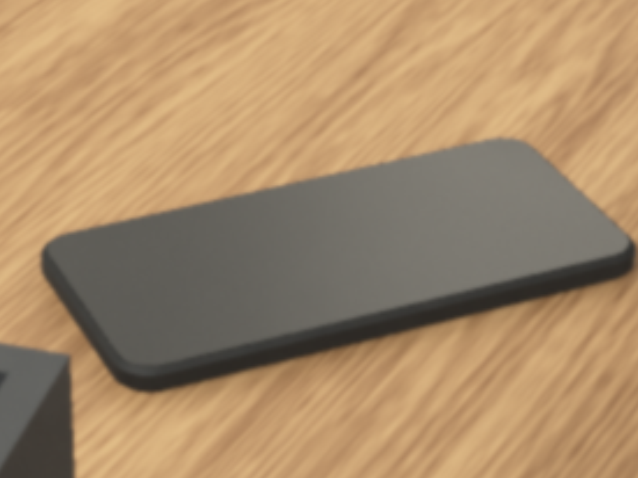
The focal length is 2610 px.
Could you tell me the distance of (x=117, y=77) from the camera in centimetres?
83.2

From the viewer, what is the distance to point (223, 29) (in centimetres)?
86.2

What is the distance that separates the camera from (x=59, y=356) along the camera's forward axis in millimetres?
484

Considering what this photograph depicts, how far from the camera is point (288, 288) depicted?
71.2 cm

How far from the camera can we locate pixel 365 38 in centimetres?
85.8

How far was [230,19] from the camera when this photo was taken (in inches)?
34.18
